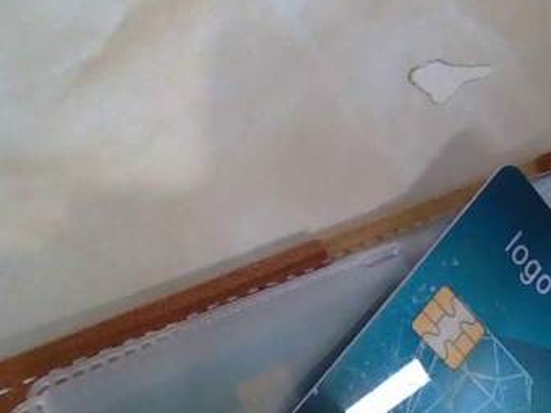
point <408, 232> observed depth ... 10.3 centimeters
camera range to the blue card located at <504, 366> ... 9.7 centimeters
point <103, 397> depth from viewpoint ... 8.4 centimeters
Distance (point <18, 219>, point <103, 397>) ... 2.5 centimeters
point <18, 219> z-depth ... 8.5 centimeters
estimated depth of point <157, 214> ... 9.0 centimeters
